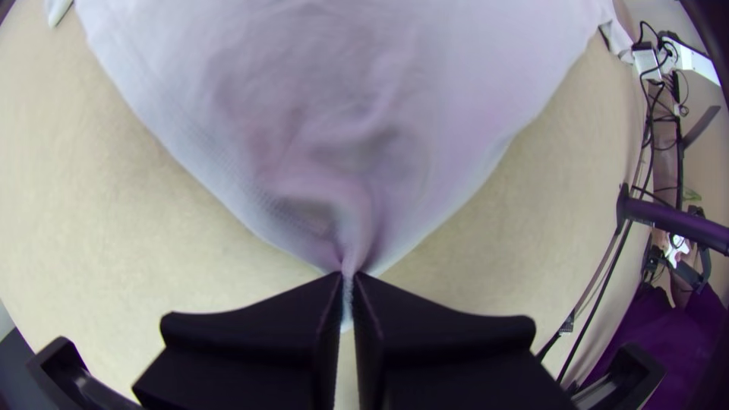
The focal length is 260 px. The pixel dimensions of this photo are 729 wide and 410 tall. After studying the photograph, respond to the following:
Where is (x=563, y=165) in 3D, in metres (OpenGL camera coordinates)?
(0.159, 0.032, -0.142)

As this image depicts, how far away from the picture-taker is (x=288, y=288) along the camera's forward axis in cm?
11.6

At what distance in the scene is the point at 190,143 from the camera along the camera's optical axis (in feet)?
0.31

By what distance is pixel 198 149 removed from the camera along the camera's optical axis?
0.314ft

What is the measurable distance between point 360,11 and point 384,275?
12.7 centimetres

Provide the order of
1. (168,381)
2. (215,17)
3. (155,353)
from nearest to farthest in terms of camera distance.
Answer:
(168,381)
(215,17)
(155,353)

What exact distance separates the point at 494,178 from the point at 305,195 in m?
0.10

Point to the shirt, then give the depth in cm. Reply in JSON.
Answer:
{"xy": [342, 92], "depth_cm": 10.4}

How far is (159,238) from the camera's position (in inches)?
3.87

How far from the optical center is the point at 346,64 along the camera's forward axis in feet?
0.33

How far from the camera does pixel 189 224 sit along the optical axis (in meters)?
0.10

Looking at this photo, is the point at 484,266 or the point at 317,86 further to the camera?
the point at 484,266

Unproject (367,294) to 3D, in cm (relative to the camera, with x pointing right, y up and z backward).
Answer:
(0.6, -2.5, -7.3)

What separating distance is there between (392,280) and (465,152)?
7.4 centimetres

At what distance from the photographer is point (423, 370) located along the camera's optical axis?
0.04 metres

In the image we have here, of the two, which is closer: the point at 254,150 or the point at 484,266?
the point at 254,150

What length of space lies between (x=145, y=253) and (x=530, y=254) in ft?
0.75

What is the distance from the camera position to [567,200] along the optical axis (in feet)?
0.49
